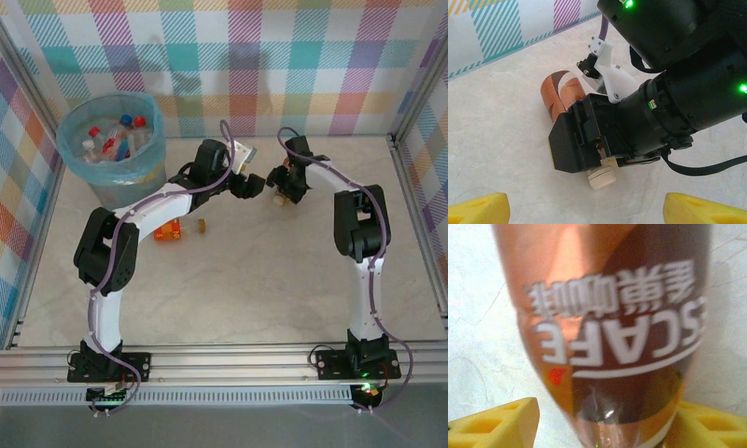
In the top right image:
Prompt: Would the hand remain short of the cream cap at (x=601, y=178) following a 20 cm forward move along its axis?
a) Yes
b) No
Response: b) No

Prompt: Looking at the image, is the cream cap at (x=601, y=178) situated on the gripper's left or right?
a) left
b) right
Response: b) right

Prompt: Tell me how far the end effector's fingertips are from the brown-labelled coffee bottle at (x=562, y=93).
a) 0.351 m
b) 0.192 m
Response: b) 0.192 m

